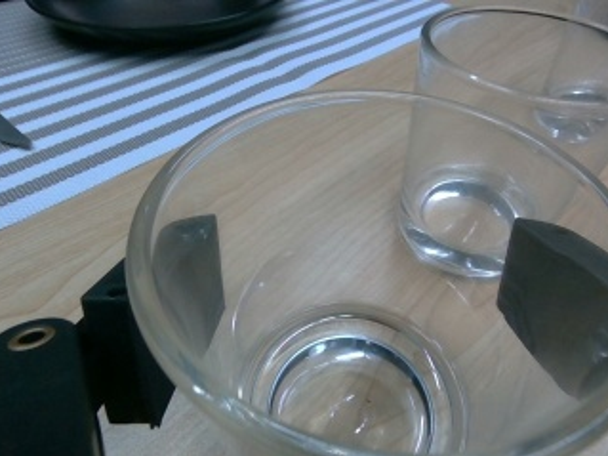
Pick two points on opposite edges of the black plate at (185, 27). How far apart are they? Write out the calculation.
Actual span ≈ 16.1 cm
Opposite edges: (52, 21), (267, 21)
Span in the image = 267 − 52 = 215 px
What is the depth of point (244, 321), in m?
0.128
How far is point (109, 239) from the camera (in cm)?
18.1
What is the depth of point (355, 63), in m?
0.306
